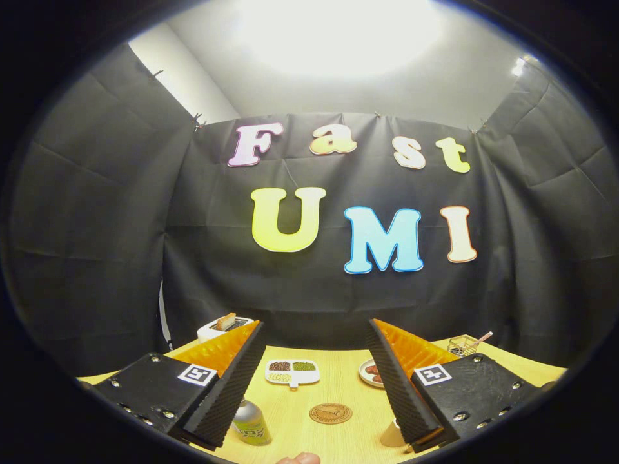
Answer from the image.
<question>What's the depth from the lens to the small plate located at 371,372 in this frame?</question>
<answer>Somewhere near 43.9 centimeters.</answer>
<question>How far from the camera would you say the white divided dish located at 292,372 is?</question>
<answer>Estimated at 47.8 centimeters.</answer>
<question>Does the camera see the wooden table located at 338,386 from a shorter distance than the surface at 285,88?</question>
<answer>Yep.</answer>
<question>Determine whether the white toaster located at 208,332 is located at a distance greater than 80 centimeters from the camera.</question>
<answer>Nope.</answer>
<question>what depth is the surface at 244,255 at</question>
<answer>Somewhere near 79.4 centimeters.</answer>
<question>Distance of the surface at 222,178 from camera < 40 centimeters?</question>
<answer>Nope.</answer>
